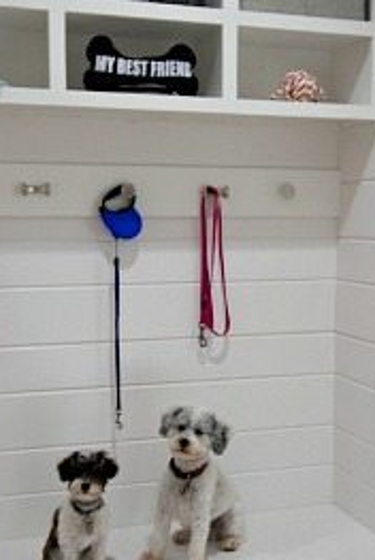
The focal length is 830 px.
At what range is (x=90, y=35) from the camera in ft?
7.29

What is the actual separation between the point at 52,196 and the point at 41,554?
956 millimetres

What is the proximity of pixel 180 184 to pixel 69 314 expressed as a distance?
0.48 m

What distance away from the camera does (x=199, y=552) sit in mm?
2055

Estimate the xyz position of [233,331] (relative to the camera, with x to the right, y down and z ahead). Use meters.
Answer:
(0.14, 0.15, 2.45)

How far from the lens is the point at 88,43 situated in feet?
7.26

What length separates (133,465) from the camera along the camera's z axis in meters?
2.39

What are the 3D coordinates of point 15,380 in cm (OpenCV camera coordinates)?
(-47, 28, 229)

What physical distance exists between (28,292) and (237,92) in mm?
783

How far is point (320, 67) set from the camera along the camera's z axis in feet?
8.05

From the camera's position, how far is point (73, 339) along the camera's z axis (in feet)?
7.64

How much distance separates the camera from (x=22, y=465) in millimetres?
2302

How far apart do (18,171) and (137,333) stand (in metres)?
0.55

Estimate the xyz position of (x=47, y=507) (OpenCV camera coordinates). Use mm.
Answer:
(-392, 644, 2327)

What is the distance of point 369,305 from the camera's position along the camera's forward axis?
7.58ft

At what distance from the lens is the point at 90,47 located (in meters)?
2.10

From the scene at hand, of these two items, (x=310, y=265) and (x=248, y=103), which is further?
(x=310, y=265)

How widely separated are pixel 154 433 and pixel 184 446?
1.21 feet

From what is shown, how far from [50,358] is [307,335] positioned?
2.55 ft
